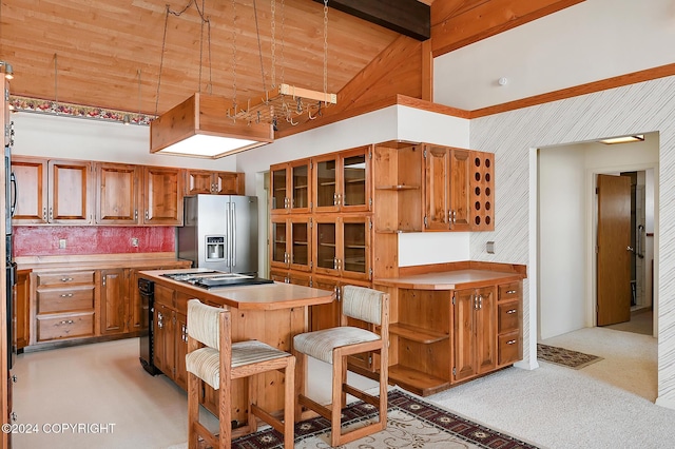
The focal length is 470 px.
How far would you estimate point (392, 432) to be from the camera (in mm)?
3055

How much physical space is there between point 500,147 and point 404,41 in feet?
6.43

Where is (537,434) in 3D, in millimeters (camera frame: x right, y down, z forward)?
(1292, 1360, 3045)

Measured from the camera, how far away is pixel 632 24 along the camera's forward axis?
3781 millimetres

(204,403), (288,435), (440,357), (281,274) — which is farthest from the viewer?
(281,274)

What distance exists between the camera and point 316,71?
240 inches

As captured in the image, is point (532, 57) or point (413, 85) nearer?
point (532, 57)

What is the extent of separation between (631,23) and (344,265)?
3.15 meters

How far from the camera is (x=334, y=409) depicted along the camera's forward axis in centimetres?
282

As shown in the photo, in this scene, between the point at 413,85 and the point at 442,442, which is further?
the point at 413,85

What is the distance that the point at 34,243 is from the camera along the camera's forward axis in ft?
18.4

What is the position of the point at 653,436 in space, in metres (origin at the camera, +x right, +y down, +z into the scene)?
(2.03, 1.37, 3.03)

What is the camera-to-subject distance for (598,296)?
20.4 feet

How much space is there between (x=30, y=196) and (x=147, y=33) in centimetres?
227

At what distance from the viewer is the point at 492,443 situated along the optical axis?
2.92 metres

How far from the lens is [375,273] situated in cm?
427

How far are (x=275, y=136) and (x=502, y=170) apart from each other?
2728mm

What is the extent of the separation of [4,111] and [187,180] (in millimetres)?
4262

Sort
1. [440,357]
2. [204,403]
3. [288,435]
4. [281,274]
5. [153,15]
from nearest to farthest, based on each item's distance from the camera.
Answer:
[288,435] → [204,403] → [440,357] → [153,15] → [281,274]

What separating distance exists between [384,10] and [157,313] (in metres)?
3.82

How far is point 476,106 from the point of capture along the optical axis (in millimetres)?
4914

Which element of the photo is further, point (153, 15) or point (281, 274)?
point (281, 274)

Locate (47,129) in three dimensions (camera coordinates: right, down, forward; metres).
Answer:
(-3.42, -1.13, 5.56)
